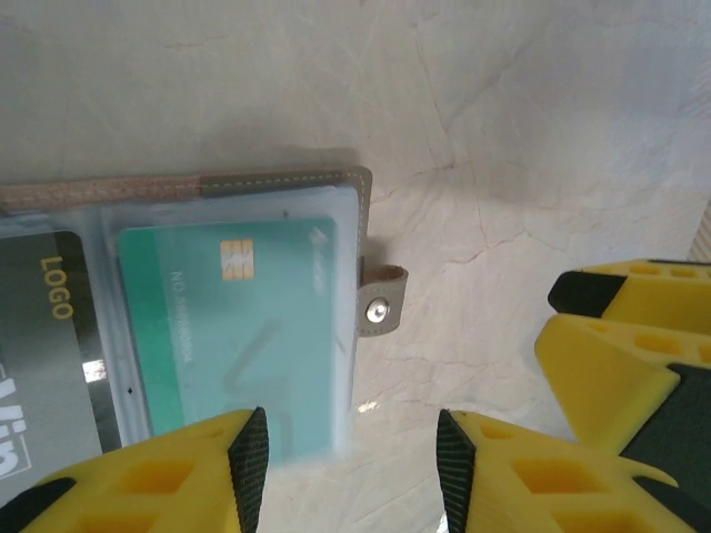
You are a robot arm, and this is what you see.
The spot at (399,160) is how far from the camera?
Roughly 16.4 cm.
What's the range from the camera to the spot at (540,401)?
Roughly 35.0 cm.
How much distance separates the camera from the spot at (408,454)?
Roughly 24.1 cm.
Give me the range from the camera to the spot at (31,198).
Roughly 9.6 cm.
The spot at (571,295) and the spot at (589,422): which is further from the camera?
The spot at (571,295).
